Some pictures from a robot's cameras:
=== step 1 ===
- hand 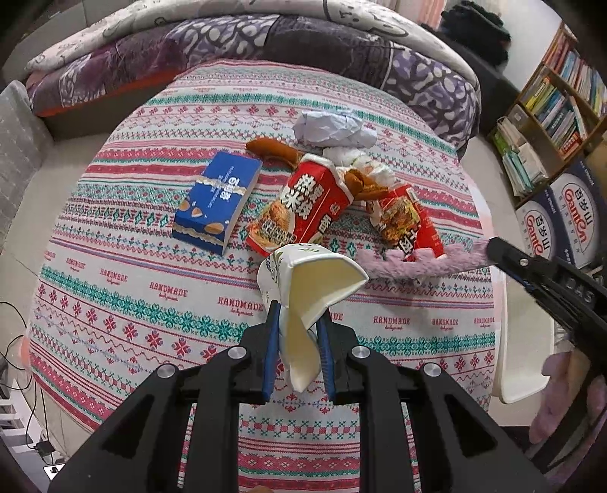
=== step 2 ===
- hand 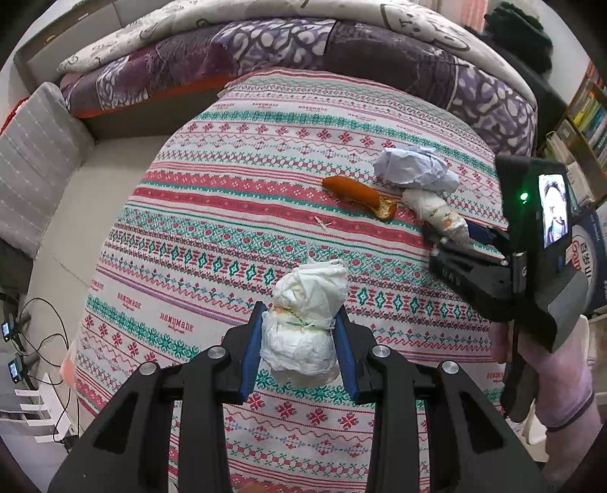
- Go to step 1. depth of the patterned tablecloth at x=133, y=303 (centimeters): 17.9
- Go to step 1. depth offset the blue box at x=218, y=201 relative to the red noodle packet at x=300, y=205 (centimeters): 3.3
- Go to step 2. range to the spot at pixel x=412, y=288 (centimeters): 20.7
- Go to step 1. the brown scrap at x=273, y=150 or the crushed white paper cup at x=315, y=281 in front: crushed white paper cup
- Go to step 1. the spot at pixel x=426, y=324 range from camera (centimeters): 20.8
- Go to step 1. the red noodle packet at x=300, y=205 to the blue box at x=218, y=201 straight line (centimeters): 8.5
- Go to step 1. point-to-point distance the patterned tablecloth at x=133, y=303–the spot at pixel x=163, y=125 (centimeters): 25.8
